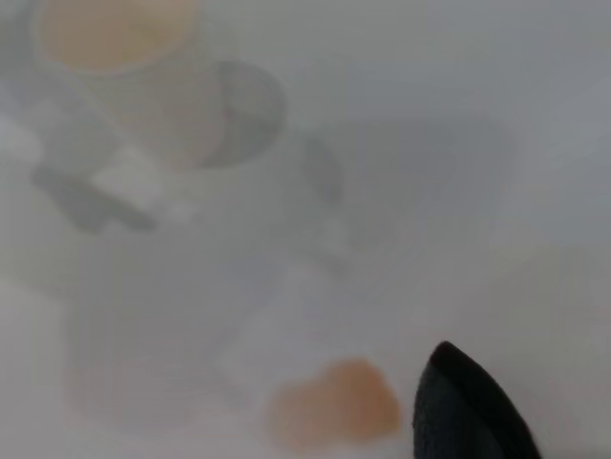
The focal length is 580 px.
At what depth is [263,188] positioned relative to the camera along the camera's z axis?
30.0 cm

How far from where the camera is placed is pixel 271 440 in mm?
240

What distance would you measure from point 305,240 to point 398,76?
0.11 meters

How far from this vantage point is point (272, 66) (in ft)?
1.12

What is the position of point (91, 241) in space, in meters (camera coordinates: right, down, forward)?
(-0.112, 0.005, 0.296)

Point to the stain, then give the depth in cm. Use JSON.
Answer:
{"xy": [334, 406], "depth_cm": 24.3}

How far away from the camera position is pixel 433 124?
30.7 cm

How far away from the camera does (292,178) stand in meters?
0.30

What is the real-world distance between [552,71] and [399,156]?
98mm

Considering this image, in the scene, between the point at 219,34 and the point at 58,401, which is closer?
the point at 58,401

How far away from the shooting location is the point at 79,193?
12.27 inches

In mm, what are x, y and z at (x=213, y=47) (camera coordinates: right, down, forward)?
(-60, -112, 353)

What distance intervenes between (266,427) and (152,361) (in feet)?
0.20

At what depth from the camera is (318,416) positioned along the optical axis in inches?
9.55

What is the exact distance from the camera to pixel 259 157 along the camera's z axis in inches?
12.20

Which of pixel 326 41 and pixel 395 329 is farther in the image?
pixel 326 41

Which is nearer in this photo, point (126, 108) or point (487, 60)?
point (126, 108)

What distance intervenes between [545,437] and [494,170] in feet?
0.41
